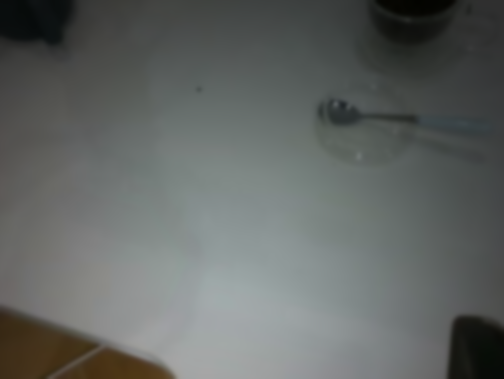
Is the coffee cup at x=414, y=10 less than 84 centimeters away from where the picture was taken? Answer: yes
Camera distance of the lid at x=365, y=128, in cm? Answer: about 56.6 centimeters
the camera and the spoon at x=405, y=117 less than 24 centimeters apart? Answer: no
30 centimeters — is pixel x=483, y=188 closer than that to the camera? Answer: no
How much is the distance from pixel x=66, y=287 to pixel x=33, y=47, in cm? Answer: about 25.6 centimeters
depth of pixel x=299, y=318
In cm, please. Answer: about 48.4 centimeters
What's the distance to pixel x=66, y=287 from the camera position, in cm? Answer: about 51.1 centimeters
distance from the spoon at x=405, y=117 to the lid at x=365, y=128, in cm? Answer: about 3.6 centimeters
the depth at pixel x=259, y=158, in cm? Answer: about 55.8 centimeters
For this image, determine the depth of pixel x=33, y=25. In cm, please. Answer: about 62.7 centimeters
